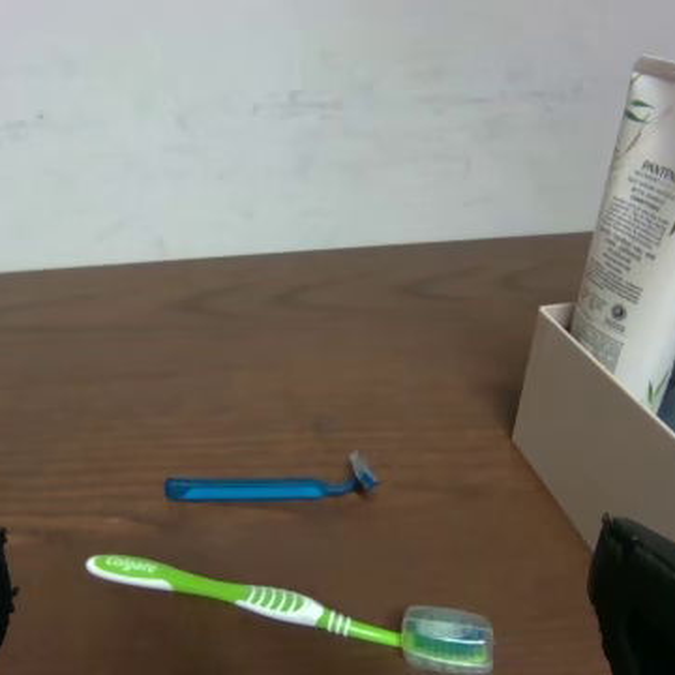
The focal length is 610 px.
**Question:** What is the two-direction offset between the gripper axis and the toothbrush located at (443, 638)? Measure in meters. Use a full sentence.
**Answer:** To line the gripper up with the toothbrush located at (443, 638) in its own frame, it should move 0.064 m right and 0.146 m down.

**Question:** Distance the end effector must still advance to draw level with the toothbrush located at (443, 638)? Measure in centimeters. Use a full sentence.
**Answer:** Along where the gripper points, the separation between its tips and the toothbrush located at (443, 638) is 9.8 cm.

